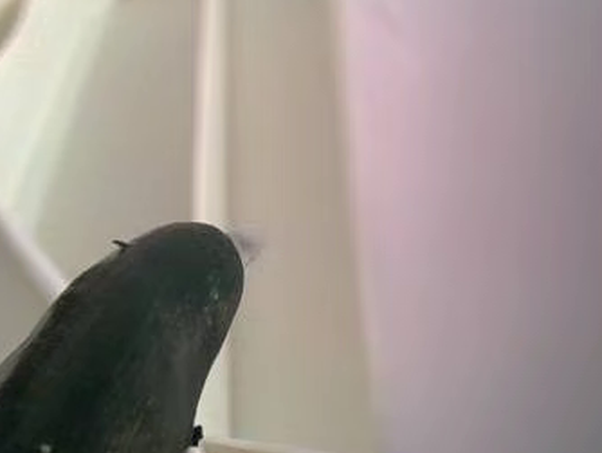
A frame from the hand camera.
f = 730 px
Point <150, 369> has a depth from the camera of 3 inches.
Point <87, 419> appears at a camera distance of 3 inches.
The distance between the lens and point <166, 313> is 3 inches.
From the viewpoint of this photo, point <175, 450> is 3 inches away.
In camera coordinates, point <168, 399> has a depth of 3 inches.
